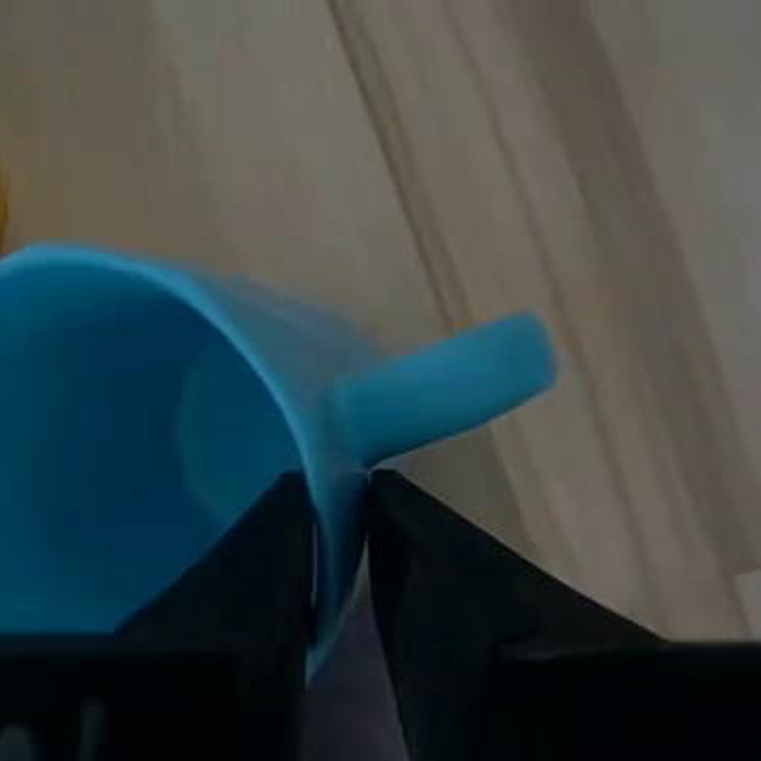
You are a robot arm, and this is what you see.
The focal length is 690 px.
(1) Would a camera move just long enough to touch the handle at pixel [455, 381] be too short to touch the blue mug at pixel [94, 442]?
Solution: yes
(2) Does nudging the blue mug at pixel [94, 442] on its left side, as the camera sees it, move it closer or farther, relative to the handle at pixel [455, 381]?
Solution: closer
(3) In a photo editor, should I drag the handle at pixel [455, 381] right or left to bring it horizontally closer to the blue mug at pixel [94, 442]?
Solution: left
